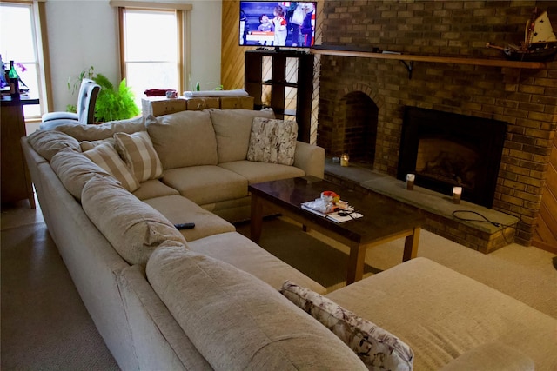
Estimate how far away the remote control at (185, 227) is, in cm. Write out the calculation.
Opposite edges: (175, 227), (195, 225)
Physical size across the view ≈ 11.7 cm
Size in the image = sqrt((195 - 175)^2 + (227 - 225)^2) = 20 px
Focal length ≈ 480 px
Distance from the camera = focal length * physical size / size in the image = 480 * 11.7 / 20 = 280.8 cm
